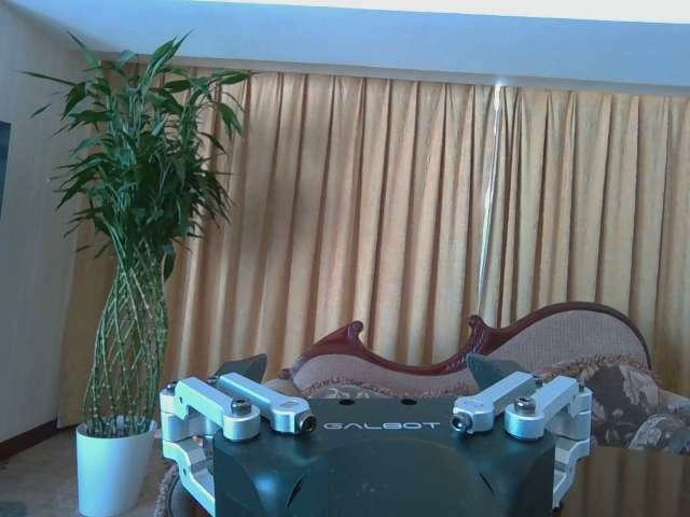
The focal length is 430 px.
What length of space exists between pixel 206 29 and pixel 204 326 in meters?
1.654

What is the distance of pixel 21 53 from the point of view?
2156 mm

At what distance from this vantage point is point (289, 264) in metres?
2.627

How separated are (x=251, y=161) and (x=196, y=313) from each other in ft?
3.306

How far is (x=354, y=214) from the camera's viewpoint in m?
2.614

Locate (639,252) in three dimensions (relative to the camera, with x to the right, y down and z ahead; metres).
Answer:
(1.767, -0.066, 2.533)

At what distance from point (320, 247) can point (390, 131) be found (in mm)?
836

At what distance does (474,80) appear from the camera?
255.2cm

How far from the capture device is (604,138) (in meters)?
2.588

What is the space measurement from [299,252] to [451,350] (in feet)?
3.563

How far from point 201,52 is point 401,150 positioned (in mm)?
1286

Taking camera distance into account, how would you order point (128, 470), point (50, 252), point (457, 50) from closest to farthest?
point (128, 470) < point (457, 50) < point (50, 252)

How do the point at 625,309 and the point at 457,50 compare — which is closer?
the point at 457,50

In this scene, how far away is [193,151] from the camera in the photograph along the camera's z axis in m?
2.085

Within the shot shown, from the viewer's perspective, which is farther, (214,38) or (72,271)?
(72,271)

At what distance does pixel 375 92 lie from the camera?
104.02 inches

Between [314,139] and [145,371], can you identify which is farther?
[314,139]

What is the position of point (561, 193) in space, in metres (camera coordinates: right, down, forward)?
(1.316, -0.431, 2.586)

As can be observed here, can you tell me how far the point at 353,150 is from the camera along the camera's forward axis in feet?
8.619

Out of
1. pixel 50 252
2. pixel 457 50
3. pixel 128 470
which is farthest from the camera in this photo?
pixel 50 252

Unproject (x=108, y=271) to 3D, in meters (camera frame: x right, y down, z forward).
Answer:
(-1.468, 0.052, 2.609)

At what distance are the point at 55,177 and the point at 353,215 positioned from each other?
1.716 m

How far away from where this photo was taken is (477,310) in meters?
2.535
